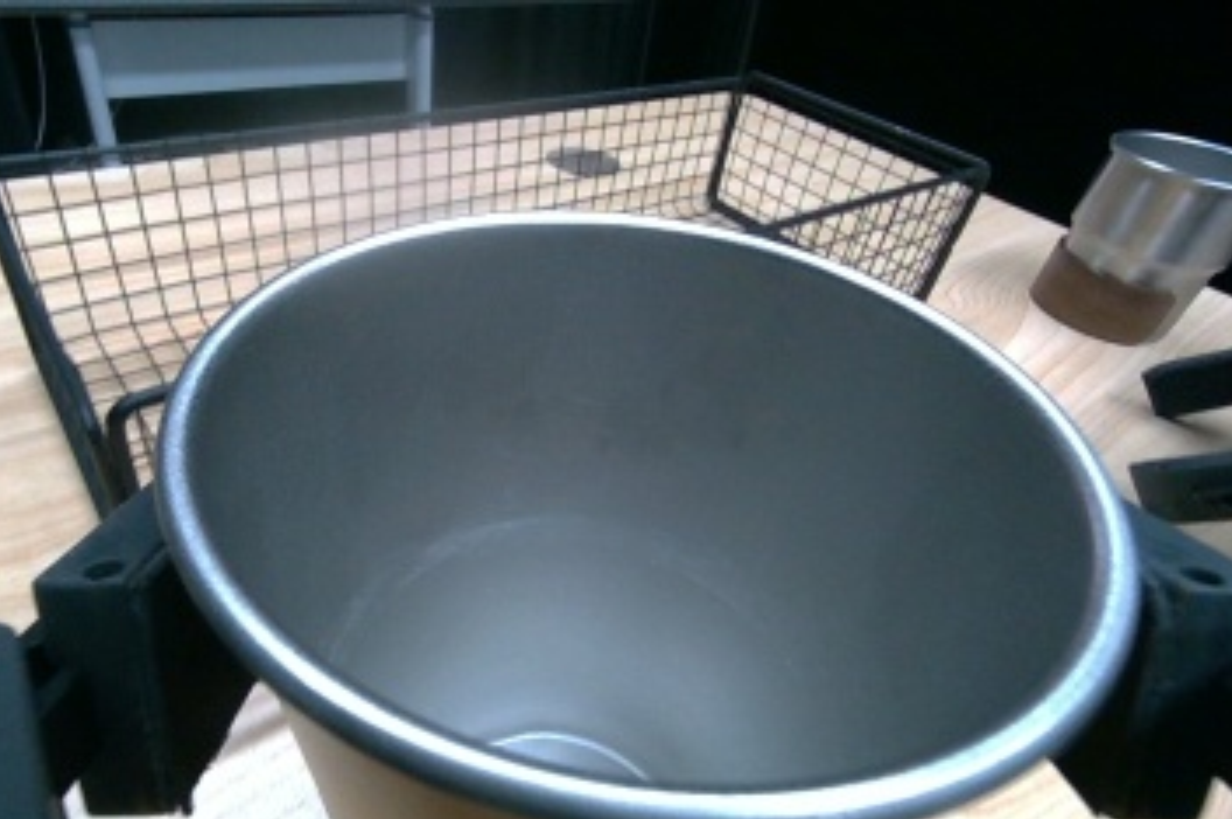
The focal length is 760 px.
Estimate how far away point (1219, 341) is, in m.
0.40
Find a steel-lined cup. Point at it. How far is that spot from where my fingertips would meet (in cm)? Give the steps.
Where the fingertips would meet: at (590, 471), depth ≈ 11.4 cm
Steel-lined cup: at (1167, 218), depth ≈ 34.8 cm
Ahead = object depth - fingertip depth = 34.8 - 11.4 = 23.4 cm
Right of the fingertips ≈ 28.7 cm
Down from the fingertips ≈ -10.1 cm
Distance = sqrt(ahead^2 + right^2 + down^2) = sqrt(23.4^2 + 28.7^2 + (-10.1)^2) = 38.4 cm
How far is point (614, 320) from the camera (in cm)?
11.0
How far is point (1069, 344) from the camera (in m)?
0.38
